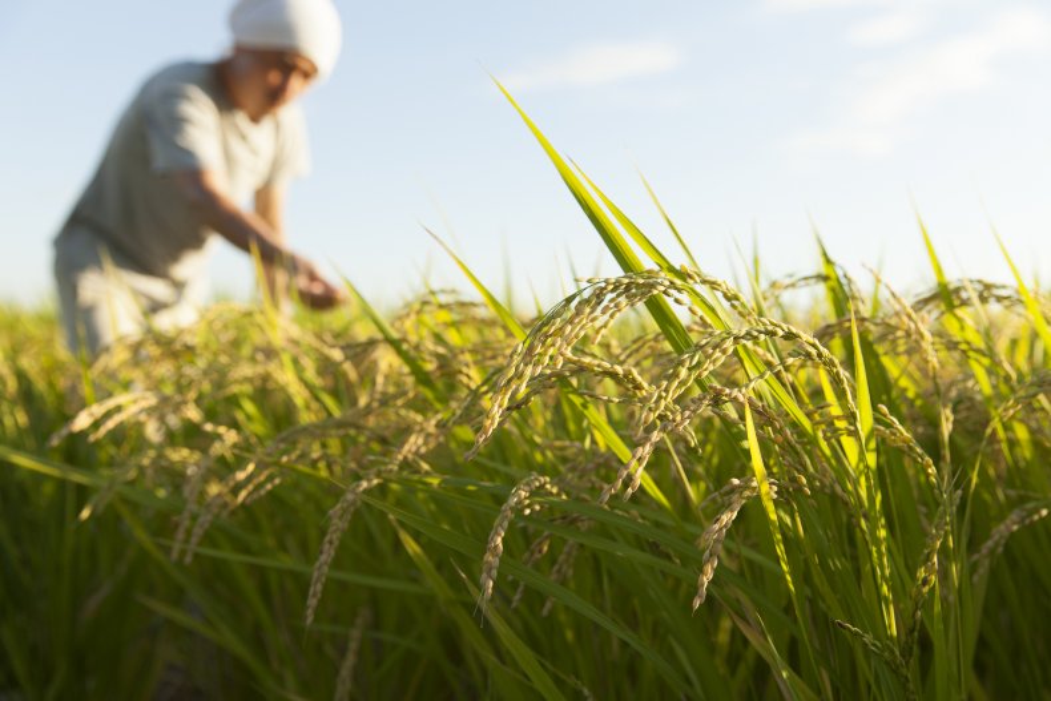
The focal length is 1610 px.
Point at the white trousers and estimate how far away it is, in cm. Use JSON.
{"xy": [113, 294], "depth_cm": 446.7}
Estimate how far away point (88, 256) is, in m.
4.54
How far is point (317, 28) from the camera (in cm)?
430.2
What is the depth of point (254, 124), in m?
4.67
